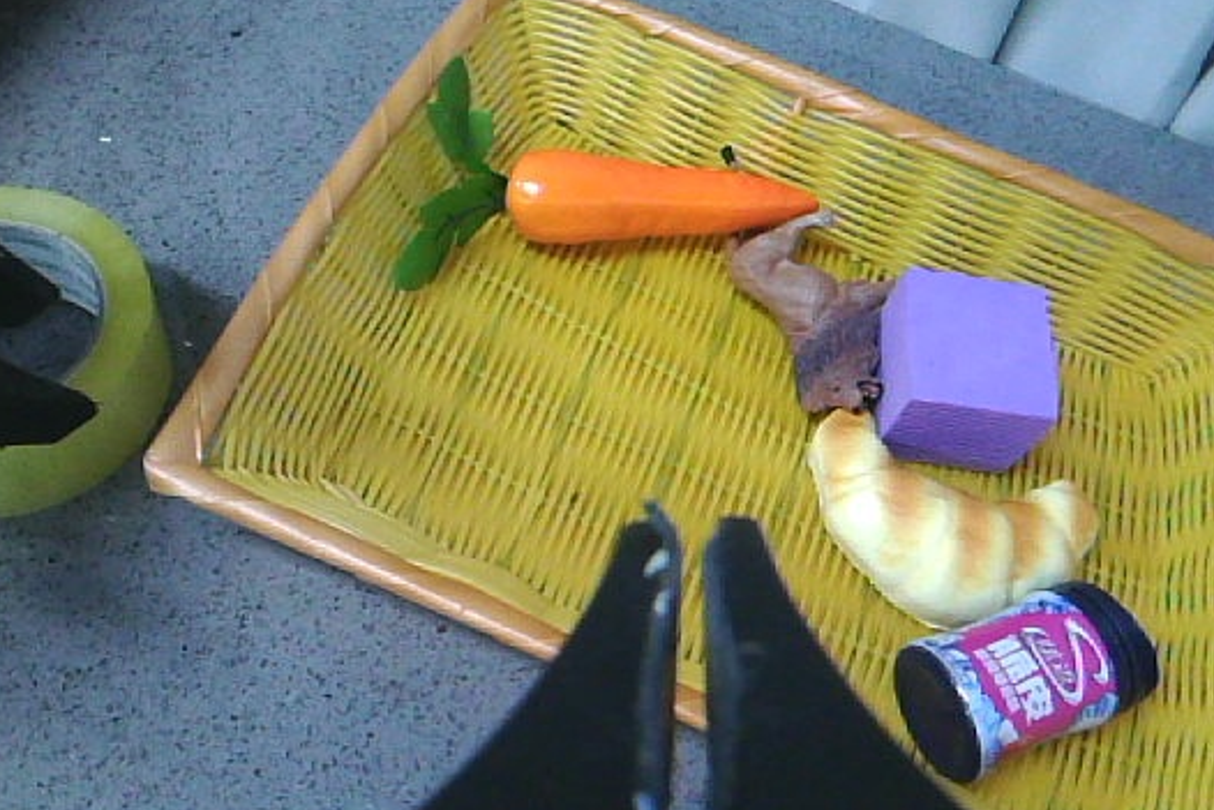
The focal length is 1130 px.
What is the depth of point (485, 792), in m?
0.068
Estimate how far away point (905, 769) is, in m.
0.071
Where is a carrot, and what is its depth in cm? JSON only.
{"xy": [566, 197], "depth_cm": 47.4}
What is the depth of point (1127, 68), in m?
0.627
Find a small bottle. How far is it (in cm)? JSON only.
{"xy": [1037, 675], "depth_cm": 38.1}
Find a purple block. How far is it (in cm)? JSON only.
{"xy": [970, 375], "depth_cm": 43.7}
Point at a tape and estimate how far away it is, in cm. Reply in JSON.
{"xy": [54, 231], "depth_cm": 41.1}
